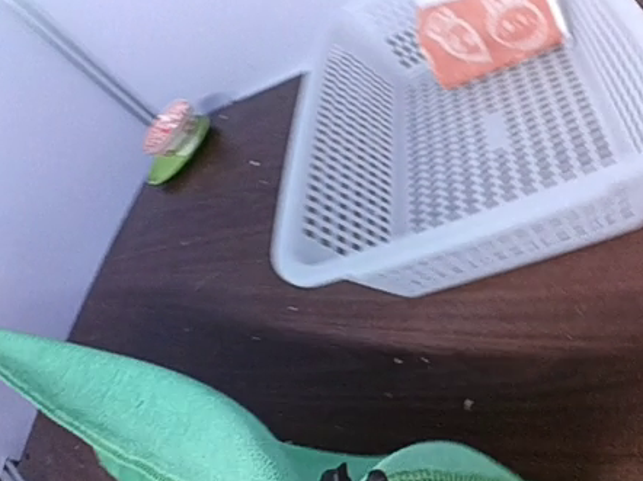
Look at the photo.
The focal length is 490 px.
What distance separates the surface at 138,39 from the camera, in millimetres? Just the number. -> 793
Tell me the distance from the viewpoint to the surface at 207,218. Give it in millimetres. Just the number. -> 645
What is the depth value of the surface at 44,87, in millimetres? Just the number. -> 817
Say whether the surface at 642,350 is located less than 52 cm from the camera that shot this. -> yep
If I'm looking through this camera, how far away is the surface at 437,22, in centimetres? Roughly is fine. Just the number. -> 42
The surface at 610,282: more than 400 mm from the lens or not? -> nope
